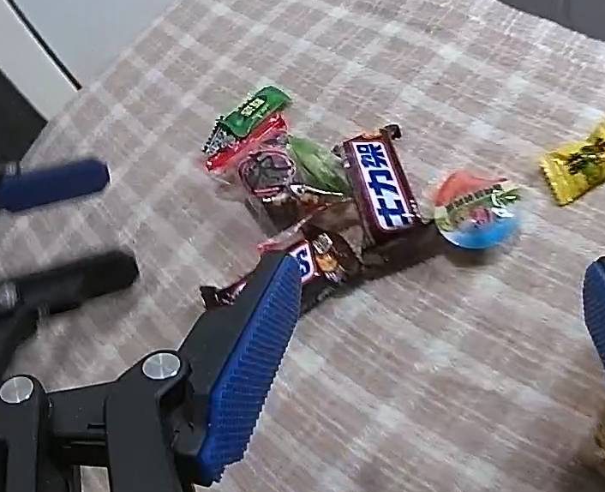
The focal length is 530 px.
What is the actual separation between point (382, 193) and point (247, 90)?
13.9cm

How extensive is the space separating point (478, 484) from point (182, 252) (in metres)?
0.196

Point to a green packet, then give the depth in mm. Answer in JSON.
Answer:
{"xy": [255, 108], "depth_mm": 317}

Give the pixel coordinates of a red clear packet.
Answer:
[262, 173]

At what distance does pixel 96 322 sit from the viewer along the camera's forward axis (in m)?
0.303

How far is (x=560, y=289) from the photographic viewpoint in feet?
0.721

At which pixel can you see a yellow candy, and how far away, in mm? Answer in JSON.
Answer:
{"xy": [587, 159], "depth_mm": 229}

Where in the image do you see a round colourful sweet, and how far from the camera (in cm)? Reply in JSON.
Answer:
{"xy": [478, 215], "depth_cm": 23.0}

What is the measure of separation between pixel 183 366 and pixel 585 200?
0.217 m

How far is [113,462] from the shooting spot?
6.7 centimetres

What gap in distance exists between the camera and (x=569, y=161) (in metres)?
0.234

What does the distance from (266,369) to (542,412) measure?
15.3 centimetres

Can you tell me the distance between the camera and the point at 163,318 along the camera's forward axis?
28.7 centimetres

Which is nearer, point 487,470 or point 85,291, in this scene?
point 487,470

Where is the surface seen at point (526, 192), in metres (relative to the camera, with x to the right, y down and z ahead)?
(0.110, -0.025, 0.244)

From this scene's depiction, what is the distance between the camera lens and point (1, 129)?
1.607ft

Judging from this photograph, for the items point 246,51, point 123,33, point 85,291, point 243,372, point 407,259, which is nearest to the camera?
point 243,372

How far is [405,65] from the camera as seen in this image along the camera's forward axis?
11.82 inches

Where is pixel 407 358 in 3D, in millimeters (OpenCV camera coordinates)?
(45, 52, 235)

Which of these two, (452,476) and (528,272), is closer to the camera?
(452,476)

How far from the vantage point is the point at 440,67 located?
0.292m
